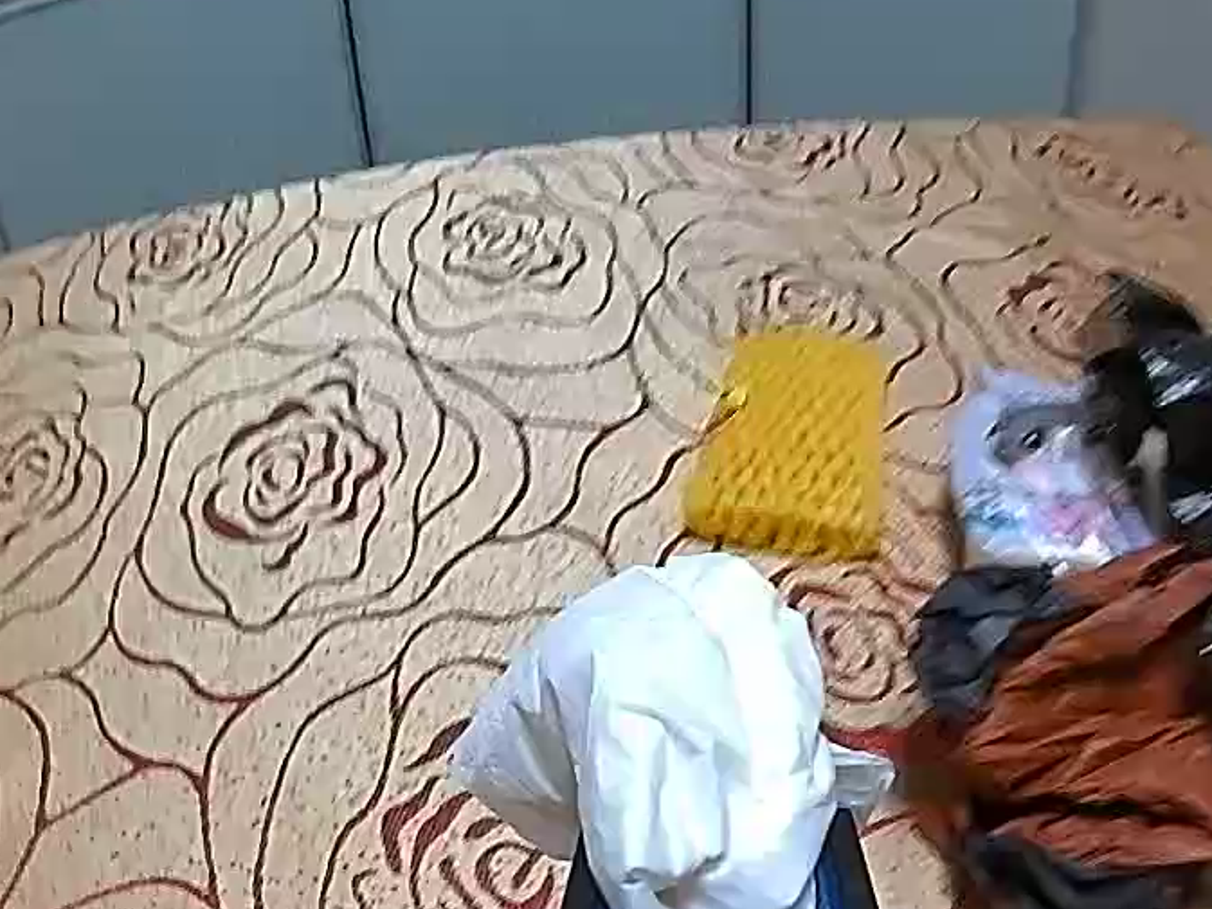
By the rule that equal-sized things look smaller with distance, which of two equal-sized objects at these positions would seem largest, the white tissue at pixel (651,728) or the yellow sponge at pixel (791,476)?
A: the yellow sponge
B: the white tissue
B: the white tissue
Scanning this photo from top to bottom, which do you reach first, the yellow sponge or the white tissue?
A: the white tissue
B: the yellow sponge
B: the yellow sponge
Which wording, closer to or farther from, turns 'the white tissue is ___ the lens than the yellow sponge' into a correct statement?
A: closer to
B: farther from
A: closer to
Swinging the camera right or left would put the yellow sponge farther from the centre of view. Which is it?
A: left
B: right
A: left
